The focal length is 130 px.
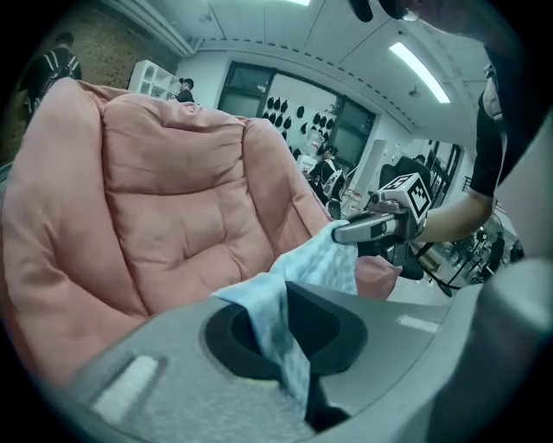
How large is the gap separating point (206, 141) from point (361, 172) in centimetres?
344.2

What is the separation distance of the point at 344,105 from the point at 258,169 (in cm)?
349.1

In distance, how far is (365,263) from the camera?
30.4 centimetres

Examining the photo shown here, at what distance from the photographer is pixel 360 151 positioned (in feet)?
9.180

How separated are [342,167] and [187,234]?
3.541m

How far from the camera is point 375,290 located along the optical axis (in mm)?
281

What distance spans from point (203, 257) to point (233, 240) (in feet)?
0.287

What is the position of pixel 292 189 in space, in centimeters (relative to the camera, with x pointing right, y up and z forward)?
(4.0, 8.2, 38.5)

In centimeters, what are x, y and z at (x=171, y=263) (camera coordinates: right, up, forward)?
(-18.9, -8.3, 18.4)

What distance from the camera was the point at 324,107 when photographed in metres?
2.369

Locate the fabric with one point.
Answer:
[282,333]

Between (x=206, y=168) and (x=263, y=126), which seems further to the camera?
(x=263, y=126)

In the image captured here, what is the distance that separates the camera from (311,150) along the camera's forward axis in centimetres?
235.0

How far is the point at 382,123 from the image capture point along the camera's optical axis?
2.253 metres

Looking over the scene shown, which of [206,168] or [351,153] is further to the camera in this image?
[351,153]

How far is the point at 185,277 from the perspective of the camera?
20.1cm

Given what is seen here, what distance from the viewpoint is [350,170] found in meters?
3.039

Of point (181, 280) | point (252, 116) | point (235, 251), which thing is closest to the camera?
point (181, 280)
